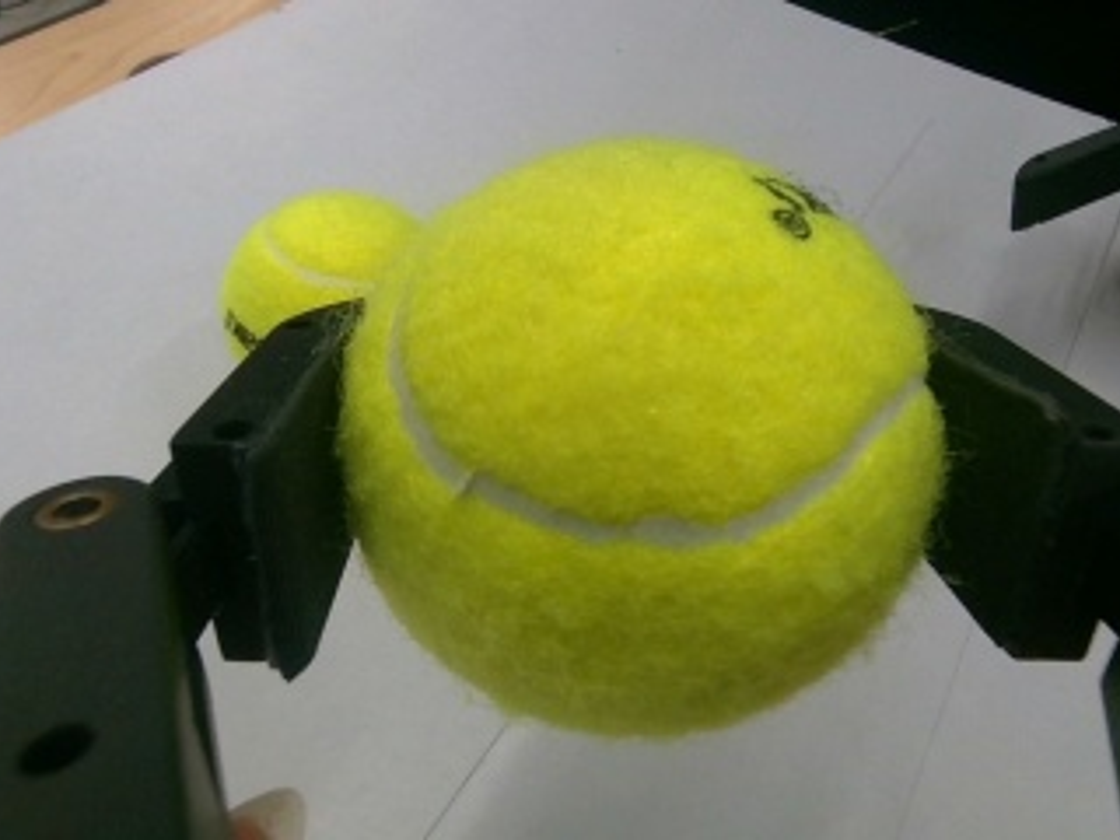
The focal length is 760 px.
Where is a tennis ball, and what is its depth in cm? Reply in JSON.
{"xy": [638, 442], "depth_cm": 7.4}
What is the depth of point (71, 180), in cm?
29.3
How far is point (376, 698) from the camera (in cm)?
19.0
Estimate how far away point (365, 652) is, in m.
0.196
